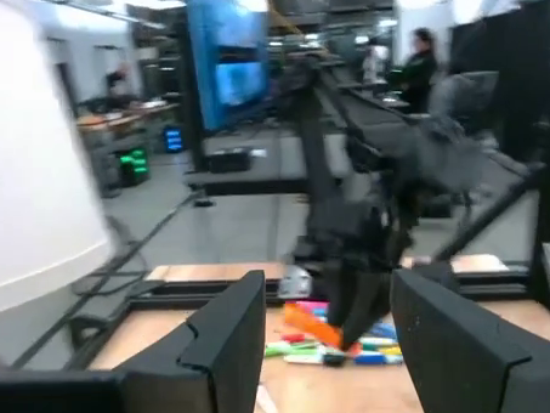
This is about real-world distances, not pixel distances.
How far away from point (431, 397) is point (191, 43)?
3.353ft

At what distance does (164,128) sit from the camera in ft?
18.690

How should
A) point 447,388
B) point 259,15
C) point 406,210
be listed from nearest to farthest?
point 447,388, point 406,210, point 259,15

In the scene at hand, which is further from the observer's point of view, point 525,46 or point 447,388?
point 525,46

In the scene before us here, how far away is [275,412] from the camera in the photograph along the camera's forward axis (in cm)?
47.7

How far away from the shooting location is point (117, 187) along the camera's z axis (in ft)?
16.053

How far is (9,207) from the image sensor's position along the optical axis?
246 mm

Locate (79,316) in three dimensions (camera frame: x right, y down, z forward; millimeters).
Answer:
(-328, 185, 665)

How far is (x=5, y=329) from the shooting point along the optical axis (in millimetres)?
2124

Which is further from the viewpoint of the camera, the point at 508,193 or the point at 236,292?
the point at 508,193

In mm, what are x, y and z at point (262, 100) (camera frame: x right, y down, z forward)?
(-42, -376, 1403)

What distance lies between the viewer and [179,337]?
0.069 metres

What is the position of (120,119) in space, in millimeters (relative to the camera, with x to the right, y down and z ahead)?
(-1991, -1121, 5163)

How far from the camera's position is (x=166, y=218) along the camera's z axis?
11.911 feet

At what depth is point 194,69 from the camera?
3.257 ft

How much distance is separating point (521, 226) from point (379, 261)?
2.931 m

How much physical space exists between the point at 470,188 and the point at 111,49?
566.7 cm

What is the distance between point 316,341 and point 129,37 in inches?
221.12

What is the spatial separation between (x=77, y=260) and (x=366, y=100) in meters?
0.383

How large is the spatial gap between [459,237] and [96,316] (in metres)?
0.617

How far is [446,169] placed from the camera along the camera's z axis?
35.8cm

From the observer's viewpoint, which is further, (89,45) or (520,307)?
(89,45)

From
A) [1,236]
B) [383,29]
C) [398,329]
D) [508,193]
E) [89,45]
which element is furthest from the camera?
[89,45]
